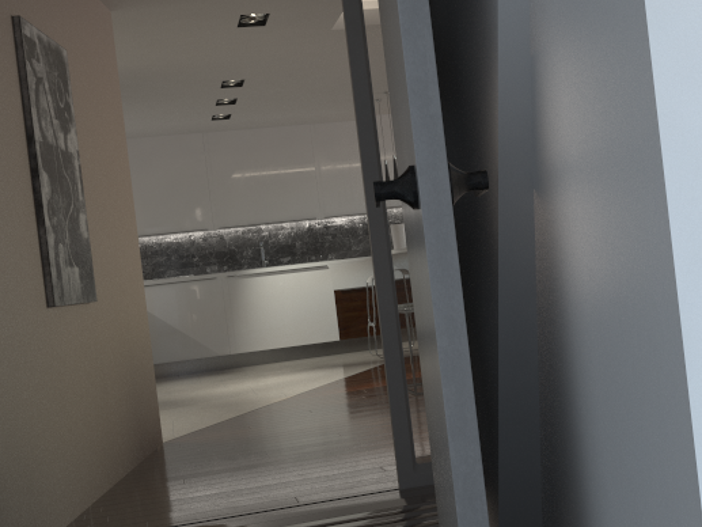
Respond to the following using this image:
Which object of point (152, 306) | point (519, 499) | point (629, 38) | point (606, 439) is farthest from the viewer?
point (152, 306)

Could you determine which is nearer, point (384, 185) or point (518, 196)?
point (384, 185)

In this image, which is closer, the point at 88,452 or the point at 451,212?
the point at 451,212

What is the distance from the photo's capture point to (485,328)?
6.71 ft

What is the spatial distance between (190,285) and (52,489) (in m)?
7.90

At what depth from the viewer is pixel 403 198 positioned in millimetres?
1602

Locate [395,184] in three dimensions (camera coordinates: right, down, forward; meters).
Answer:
(0.06, -0.11, 1.60)

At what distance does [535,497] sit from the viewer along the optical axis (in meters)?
2.14

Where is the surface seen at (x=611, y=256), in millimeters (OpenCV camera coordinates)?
(266, -8, 1202)

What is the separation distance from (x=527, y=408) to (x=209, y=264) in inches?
449

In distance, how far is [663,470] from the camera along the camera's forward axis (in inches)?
42.0

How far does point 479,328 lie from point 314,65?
7.61 metres

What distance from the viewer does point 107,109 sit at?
6.68m

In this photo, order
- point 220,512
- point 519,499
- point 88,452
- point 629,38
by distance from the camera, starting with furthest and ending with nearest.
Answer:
point 88,452
point 220,512
point 519,499
point 629,38

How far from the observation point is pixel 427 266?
1568 millimetres

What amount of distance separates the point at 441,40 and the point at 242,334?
34.7 ft

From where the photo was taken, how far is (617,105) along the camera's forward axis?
43.0 inches

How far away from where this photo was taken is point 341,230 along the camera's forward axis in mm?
13495

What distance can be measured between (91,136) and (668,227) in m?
5.48

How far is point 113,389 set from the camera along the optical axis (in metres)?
5.96

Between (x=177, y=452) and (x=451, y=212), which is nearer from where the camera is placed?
(x=451, y=212)

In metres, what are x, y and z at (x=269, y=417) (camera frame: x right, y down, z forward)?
(-0.51, 0.98, 7.69)

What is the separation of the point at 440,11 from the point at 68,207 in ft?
11.5
